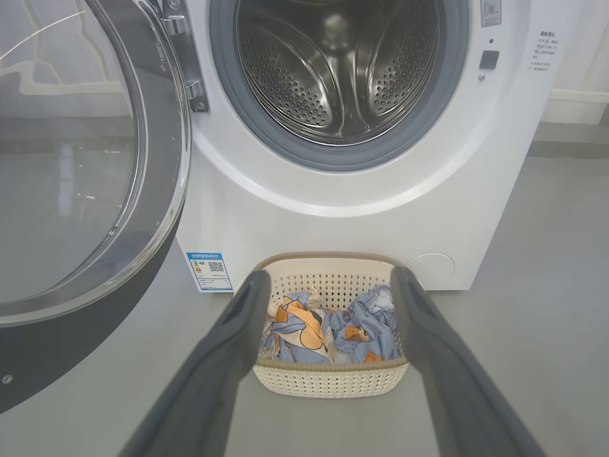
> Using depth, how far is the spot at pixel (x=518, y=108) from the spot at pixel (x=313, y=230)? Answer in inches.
Around 14.0 inches.
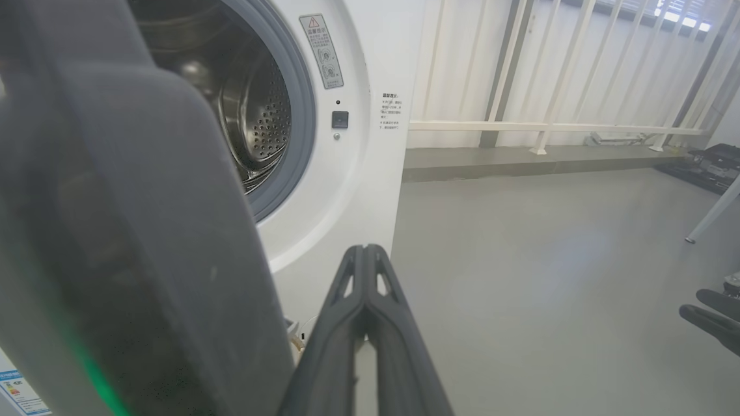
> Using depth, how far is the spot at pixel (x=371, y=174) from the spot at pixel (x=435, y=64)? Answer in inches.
Around 41.4 inches.
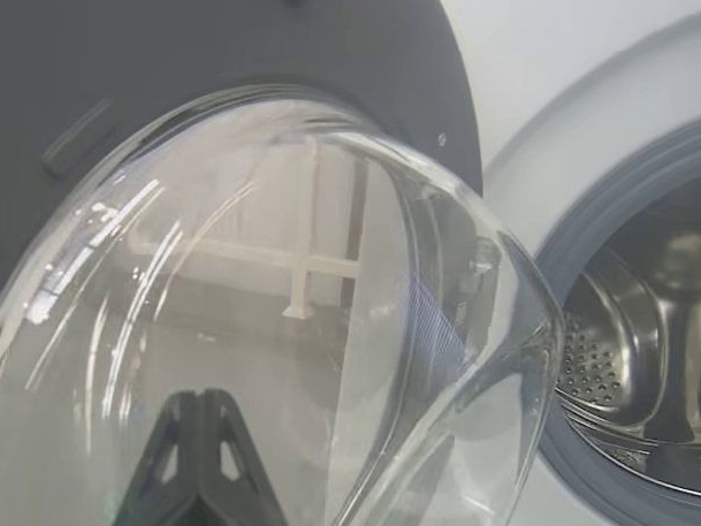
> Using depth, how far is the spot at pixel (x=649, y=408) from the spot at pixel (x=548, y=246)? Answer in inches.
Around 6.3 inches.
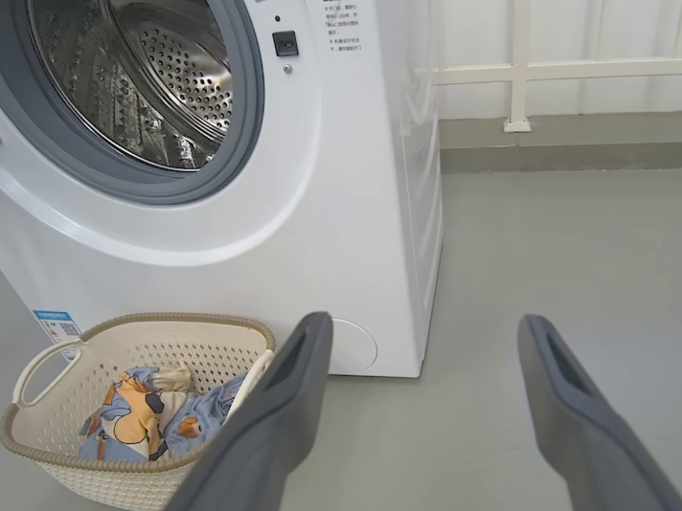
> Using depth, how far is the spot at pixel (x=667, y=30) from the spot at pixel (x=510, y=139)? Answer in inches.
Around 17.7 inches.
